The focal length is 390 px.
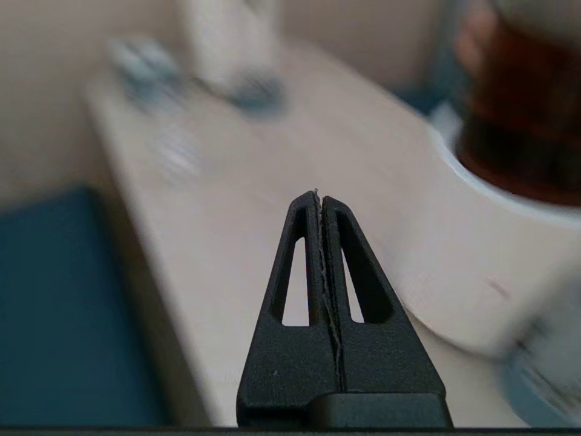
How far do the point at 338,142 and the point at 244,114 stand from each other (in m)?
0.247

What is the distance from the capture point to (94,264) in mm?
976

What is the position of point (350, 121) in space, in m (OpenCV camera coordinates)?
(0.140, -0.225, 0.925)

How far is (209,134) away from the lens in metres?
0.877

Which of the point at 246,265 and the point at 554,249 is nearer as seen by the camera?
the point at 554,249

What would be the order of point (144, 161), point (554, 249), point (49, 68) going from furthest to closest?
point (49, 68) > point (144, 161) > point (554, 249)

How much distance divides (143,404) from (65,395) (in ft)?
0.510

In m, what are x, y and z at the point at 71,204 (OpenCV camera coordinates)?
(-0.646, -0.038, 1.136)

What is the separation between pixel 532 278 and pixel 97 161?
3.982 feet

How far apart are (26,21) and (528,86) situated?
3.501ft

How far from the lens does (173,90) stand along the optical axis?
989 mm

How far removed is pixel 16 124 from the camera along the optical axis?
1.031 meters

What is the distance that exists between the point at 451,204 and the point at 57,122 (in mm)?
1095

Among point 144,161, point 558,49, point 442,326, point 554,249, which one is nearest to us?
point 558,49

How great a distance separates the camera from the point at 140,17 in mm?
1041

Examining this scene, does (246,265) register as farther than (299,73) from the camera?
No

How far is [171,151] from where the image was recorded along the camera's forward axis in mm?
707

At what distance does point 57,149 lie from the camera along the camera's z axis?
3.720 feet

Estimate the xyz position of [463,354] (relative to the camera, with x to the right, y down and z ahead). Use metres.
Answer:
(0.222, 0.176, 0.506)

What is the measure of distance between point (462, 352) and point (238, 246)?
1.166ft

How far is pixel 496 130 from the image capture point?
0.354 m

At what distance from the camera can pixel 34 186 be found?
1167mm

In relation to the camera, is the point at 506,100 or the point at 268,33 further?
the point at 268,33
